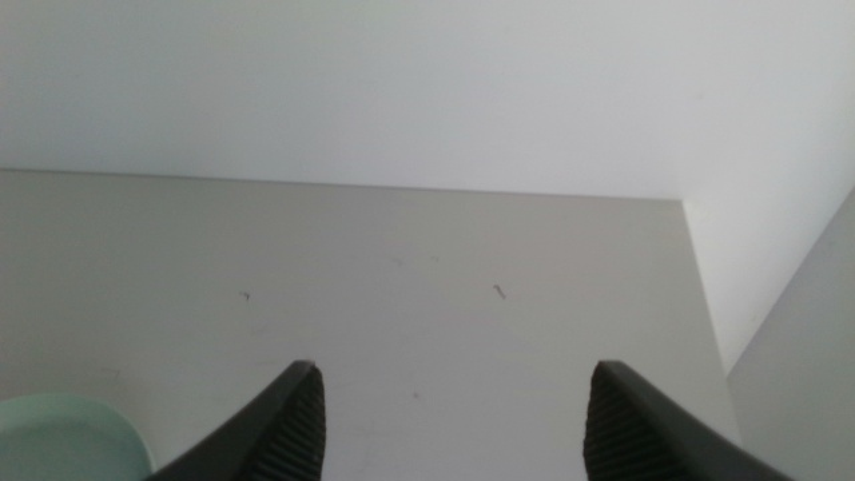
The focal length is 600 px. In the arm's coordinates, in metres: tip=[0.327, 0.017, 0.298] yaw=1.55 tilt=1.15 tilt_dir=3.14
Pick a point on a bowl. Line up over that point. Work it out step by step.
Bowl: pixel (60, 434)
Spot straight below the gripper: below the image
Error right in the image ≈ -0.275 m
Error up in the image ≈ 0.142 m
Image right, in the arm's axes = (cos(yaw), sin(yaw)) = (cos(1.55), sin(1.55)) = (0.021, 1.000)
Image up, in the arm's axes = (-sin(yaw), cos(yaw)) = (-1.000, 0.021)
Move = error right × image right + error up × image up = -0.275 × (0.021, 1.000) + 0.142 × (-1.000, 0.021) = (-0.148, -0.272) m
Goal = tip + move = (0.327, 0.017) + (-0.148, -0.272) = (0.179, -0.255) m
Length of the move = √((-0.148)² + (-0.272)²) = 0.310 m
Lined up already (within 0.02 m)? 0.310 ≥ 0.02, so no
